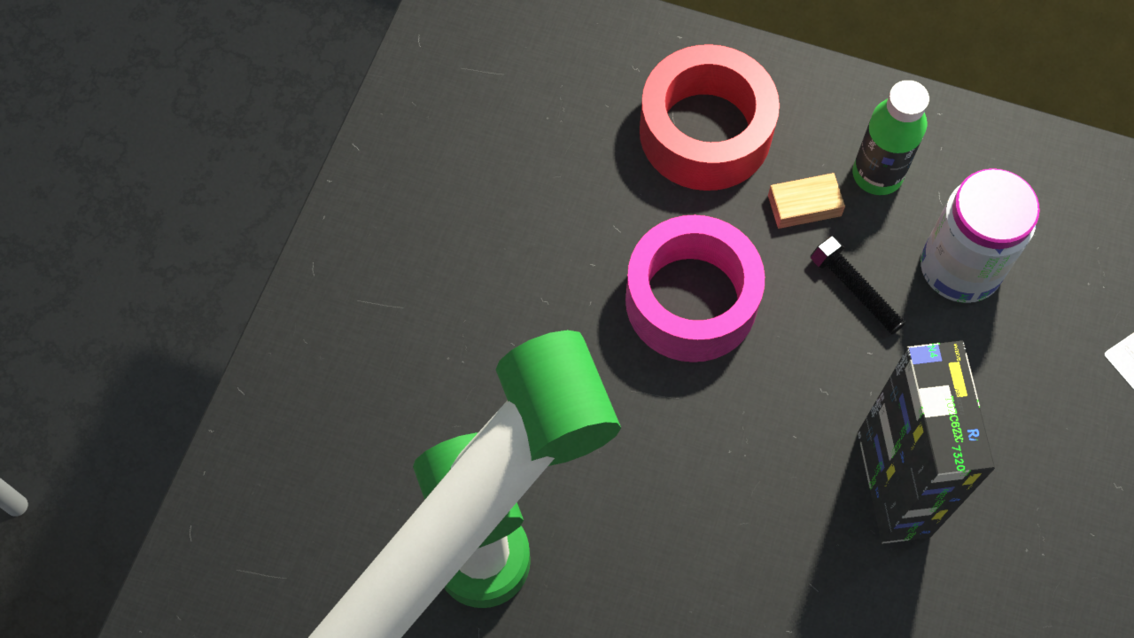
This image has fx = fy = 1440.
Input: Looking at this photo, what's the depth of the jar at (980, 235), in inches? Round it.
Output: I'd say 42 inches.
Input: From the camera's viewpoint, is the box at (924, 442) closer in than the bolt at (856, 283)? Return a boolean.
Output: true
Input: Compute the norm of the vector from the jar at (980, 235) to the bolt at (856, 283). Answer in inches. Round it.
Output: 5 inches or so.
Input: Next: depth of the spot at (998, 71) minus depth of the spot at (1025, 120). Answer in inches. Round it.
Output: My estimate is 22 inches.
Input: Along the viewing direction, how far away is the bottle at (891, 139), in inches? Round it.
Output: Depth: 45 inches.
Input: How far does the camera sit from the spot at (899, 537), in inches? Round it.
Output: Close to 43 inches.
